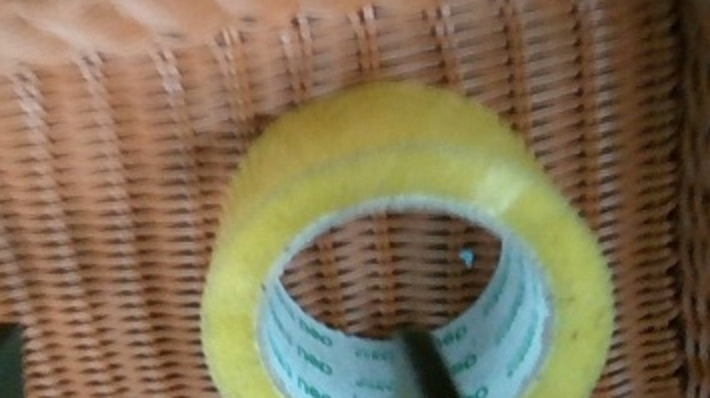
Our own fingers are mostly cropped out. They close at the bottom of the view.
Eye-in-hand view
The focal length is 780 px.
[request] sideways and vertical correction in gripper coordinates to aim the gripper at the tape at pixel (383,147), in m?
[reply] right: 0.043, then up: 0.044
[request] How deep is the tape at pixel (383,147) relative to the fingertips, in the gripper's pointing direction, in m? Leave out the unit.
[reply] 0.046
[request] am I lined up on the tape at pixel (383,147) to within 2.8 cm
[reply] No
